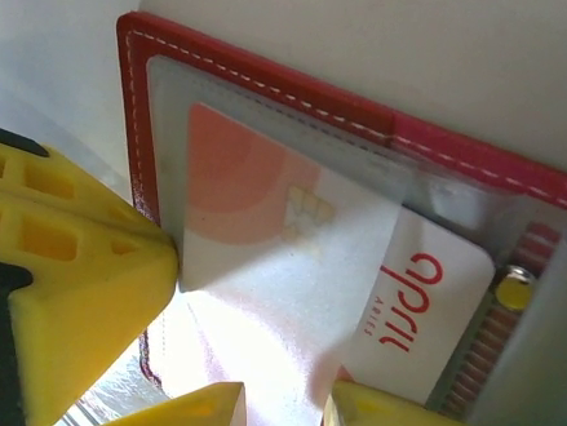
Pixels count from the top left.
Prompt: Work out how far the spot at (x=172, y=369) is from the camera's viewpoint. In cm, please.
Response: Estimated at 13.6 centimeters.

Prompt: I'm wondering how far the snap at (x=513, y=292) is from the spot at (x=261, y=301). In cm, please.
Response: The distance is about 4.7 centimeters.

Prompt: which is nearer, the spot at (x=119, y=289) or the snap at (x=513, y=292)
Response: It's the snap at (x=513, y=292).

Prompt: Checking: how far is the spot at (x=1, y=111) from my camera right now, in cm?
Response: I'd estimate 14.9 centimeters.

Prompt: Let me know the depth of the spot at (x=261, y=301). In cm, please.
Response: It's roughly 9.6 centimeters from the lens.

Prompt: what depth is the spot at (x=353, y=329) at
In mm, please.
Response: Its depth is about 83 millimeters.

